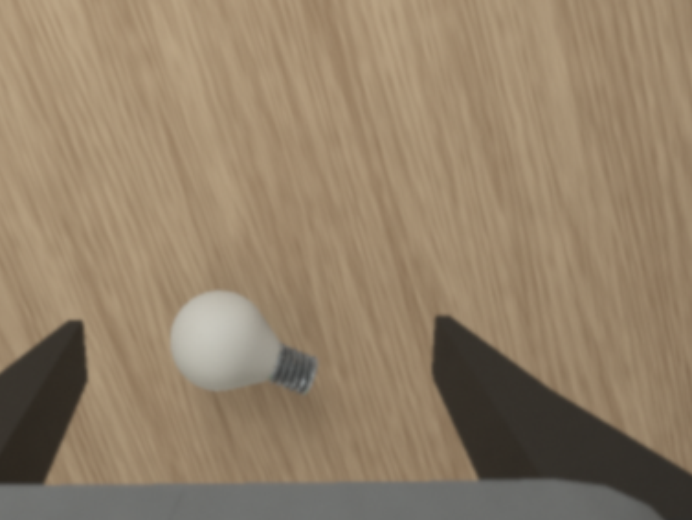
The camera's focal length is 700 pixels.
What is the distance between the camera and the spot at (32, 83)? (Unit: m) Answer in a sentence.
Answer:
The camera is separated from the spot at (32, 83) by 0.253 metres.
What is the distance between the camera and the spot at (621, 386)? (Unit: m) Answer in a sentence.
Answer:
The camera is separated from the spot at (621, 386) by 0.328 metres.
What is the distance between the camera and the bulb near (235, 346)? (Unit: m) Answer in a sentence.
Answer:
The camera is separated from the bulb near (235, 346) by 0.261 metres.
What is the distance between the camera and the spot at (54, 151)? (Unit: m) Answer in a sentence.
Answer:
The camera is separated from the spot at (54, 151) by 0.263 metres.
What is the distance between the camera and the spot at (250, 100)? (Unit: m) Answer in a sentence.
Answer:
The camera is separated from the spot at (250, 100) by 0.266 metres.
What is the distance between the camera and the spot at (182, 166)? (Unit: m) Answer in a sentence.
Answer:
The camera is separated from the spot at (182, 166) by 0.272 metres.
